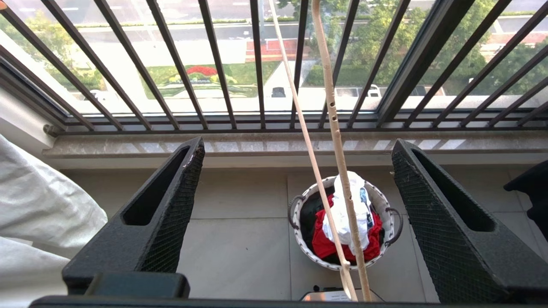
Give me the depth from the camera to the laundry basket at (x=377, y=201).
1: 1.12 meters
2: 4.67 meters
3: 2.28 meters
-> 1
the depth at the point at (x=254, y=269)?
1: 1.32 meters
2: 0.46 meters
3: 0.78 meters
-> 1
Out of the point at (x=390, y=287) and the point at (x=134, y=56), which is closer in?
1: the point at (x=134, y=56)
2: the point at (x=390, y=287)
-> 1
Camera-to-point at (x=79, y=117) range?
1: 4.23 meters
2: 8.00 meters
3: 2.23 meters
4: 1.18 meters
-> 4
